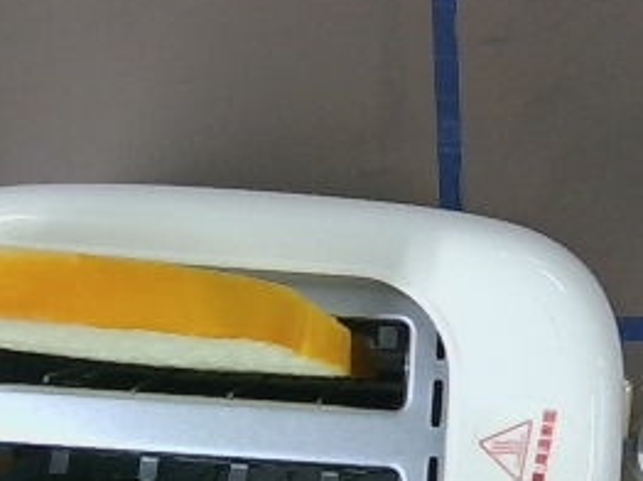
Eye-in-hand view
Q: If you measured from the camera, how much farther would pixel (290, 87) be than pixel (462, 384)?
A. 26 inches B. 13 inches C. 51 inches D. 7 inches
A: D.
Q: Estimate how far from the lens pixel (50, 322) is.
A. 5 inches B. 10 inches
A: B.
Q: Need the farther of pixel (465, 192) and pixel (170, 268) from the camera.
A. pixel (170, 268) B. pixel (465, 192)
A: B.
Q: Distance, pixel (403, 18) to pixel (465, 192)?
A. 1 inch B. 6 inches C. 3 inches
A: C.
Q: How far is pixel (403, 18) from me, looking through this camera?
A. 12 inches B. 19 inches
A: B.
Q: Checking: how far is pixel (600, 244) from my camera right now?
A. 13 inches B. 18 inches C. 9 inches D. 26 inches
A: B.
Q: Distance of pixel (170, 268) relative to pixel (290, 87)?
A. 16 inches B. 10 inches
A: B.
